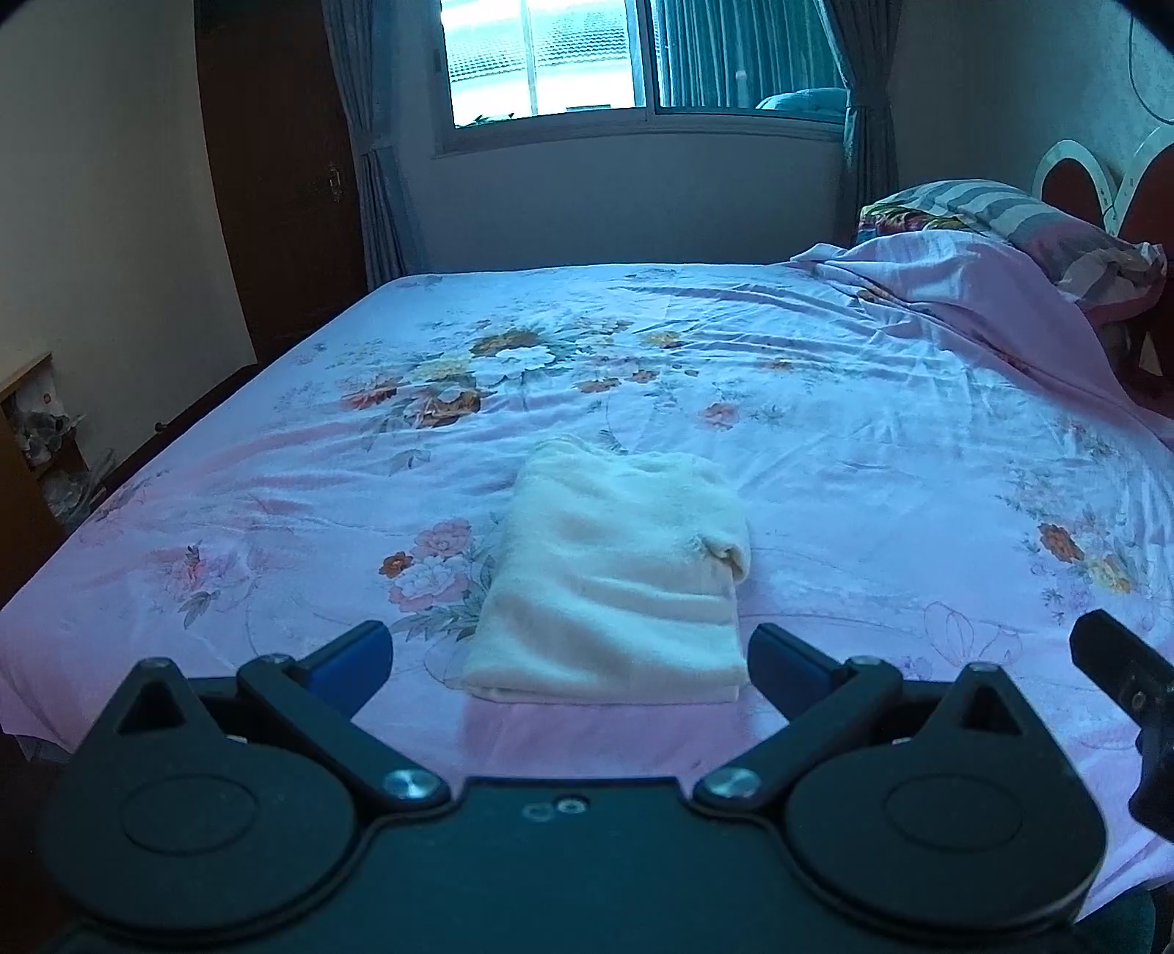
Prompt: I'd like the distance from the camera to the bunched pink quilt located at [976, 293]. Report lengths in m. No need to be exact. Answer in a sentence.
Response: Its depth is about 0.73 m.

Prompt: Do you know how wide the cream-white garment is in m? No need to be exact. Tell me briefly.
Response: Best guess: 0.19 m.

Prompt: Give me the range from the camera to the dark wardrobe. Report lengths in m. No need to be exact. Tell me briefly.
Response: 1.93 m or so.

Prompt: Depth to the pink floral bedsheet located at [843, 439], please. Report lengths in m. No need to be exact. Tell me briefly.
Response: Roughly 0.58 m from the viewpoint.

